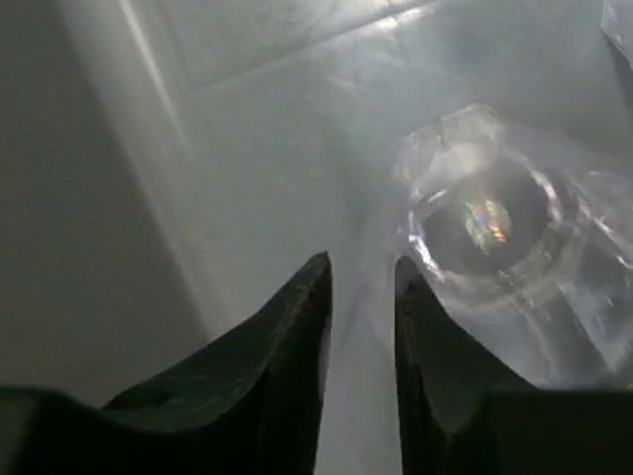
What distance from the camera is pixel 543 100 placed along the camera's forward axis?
20.2cm

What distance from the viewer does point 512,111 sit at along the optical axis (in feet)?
0.673

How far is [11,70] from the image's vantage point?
235mm

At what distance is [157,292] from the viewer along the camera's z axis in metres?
0.252

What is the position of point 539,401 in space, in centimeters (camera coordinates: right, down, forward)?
(1.3, 1.0, 4.2)

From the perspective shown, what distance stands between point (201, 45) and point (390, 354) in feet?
0.389

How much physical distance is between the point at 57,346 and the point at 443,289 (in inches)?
7.55

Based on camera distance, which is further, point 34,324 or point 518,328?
point 34,324

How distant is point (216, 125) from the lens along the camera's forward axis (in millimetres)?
225

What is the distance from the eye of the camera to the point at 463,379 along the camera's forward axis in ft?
0.275

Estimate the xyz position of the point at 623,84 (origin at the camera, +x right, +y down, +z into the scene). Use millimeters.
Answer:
(91, -45, 196)

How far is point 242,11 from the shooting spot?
21.1 centimetres

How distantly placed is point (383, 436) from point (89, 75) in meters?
0.157

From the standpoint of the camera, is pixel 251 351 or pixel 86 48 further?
pixel 86 48

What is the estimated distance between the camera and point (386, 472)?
25.5 centimetres

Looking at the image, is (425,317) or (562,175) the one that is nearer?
(425,317)

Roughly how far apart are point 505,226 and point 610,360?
2.29 inches
